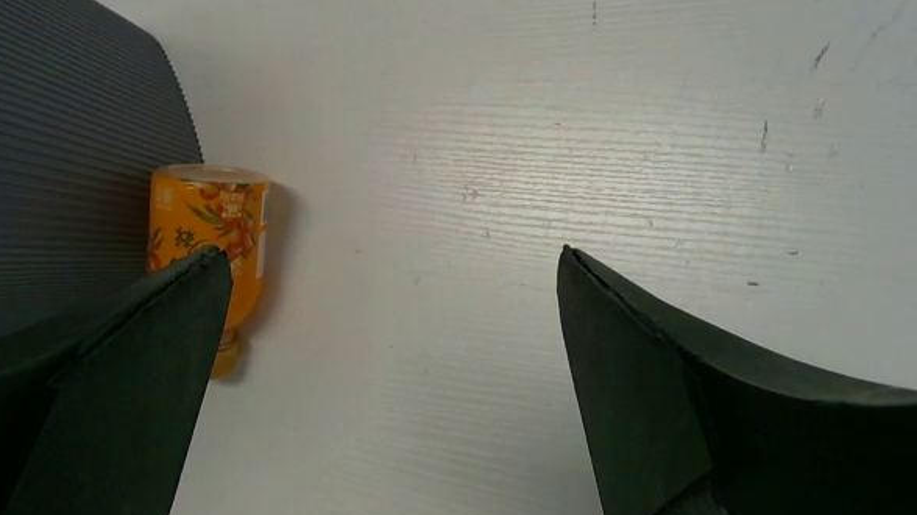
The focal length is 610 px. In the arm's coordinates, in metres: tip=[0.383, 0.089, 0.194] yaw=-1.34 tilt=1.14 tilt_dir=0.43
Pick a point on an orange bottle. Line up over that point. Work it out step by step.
Orange bottle: at (205, 205)
Where the gripper would land: (540, 298)
Gap right in the image: about -0.158 m
Gap up in the image: about 0.045 m
Image right, in the arm's axes = (cos(yaw), sin(yaw)) = (cos(-1.34), sin(-1.34)) = (0.229, -0.973)
Image up, in the arm's axes = (-sin(yaw), cos(yaw)) = (0.973, 0.229)
Move = gap right * image right + gap up * image up = -0.158 * (0.229, -0.973) + 0.045 * (0.973, 0.229) = (0.008, 0.164) m
New position = tip + move = (0.383, 0.089) + (0.008, 0.164) = (0.391, 0.253) m
Distance to move = sqrt(0.008^2 + 0.164^2) = 0.164 m
Lined up already (within 0.02 m)? 0.164 >= 0.02, so no
